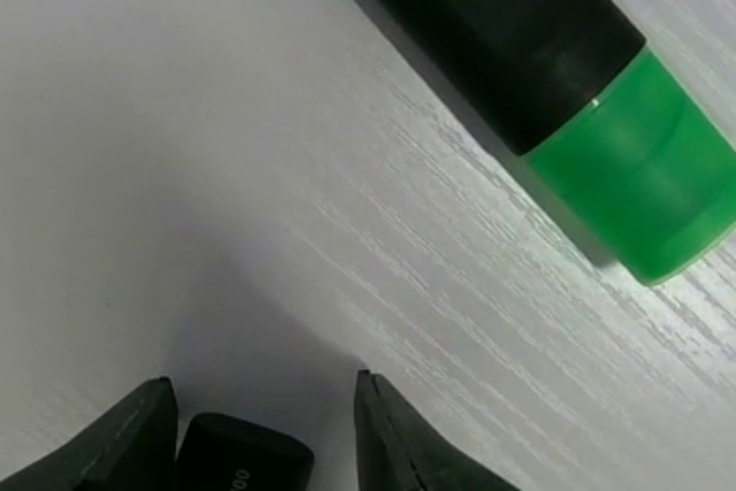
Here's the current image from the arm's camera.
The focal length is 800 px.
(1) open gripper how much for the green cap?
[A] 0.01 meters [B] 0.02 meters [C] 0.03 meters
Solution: C
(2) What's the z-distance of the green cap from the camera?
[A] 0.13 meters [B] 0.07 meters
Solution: A
